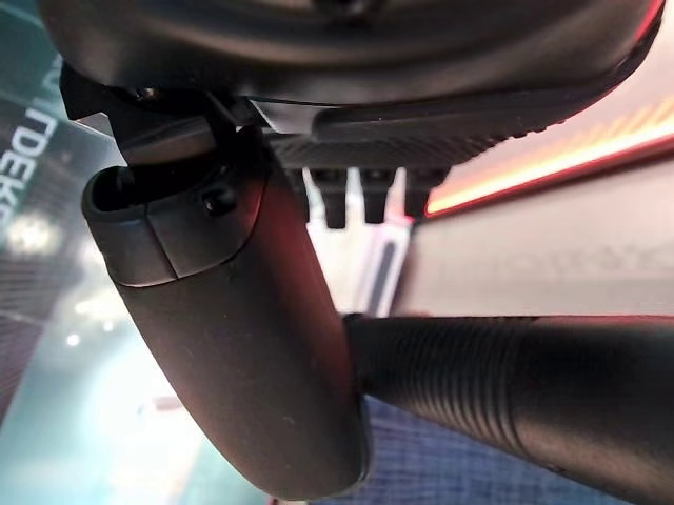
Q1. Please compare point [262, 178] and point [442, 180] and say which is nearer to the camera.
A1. point [262, 178]

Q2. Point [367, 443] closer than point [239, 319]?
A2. no

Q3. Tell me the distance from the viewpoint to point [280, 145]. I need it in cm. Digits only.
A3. 7.6

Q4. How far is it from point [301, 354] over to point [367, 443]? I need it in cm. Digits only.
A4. 4.3

